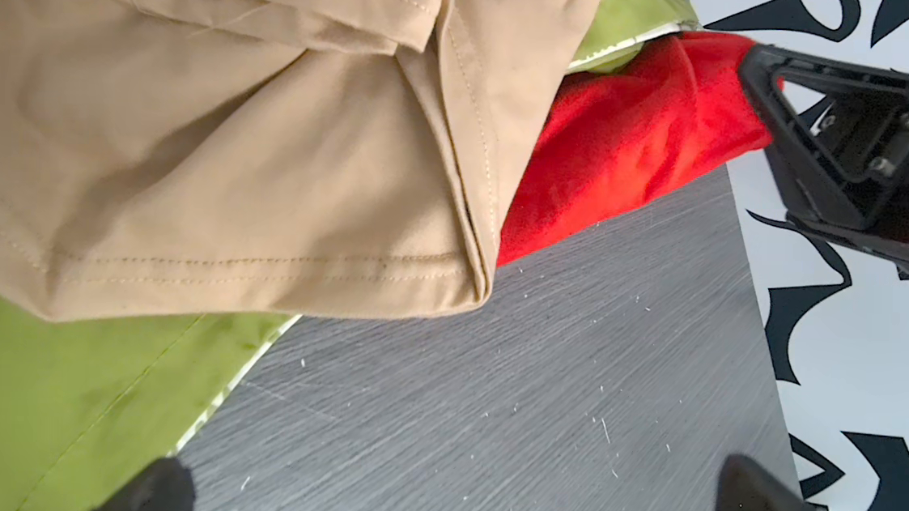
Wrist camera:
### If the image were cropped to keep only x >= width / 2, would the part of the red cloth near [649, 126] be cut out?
no

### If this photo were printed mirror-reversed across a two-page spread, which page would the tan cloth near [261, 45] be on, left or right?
right

